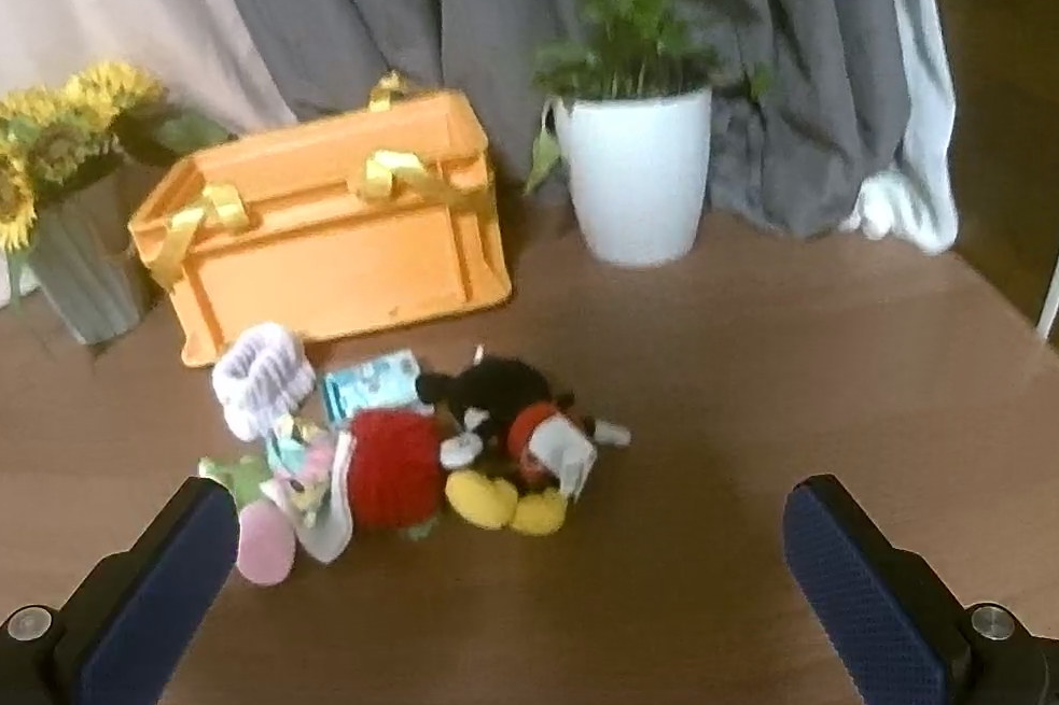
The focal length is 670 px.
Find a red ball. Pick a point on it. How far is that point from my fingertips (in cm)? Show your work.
Where the fingertips would meet: at (515, 467), depth ≈ 12.9 cm
Red ball: at (393, 469), depth ≈ 33.9 cm
Forward = object depth − fingertip depth = 33.9 − 12.9 = 21.0 cm
Right of the fingertips ≈ -6.2 cm
Down from the fingertips ≈ 6.1 cm
Total distance = √(forward² + right² + down²) = √(21.0² + (-6.2)² + 6.1²) = 22.7 cm
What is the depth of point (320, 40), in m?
0.603
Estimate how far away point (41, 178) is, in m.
0.437
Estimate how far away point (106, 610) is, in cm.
6.4
